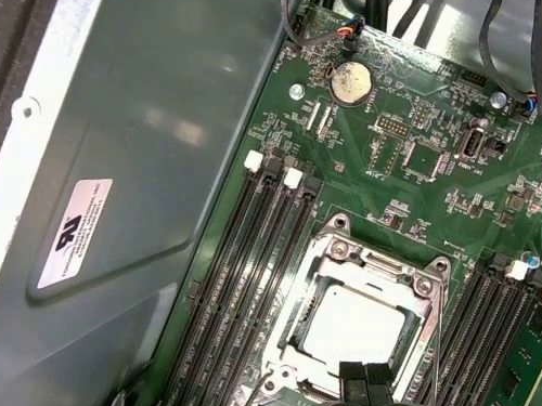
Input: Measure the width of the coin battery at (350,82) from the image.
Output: About 2 cm across.
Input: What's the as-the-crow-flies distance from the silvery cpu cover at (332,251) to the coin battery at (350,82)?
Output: I get 8 cm.
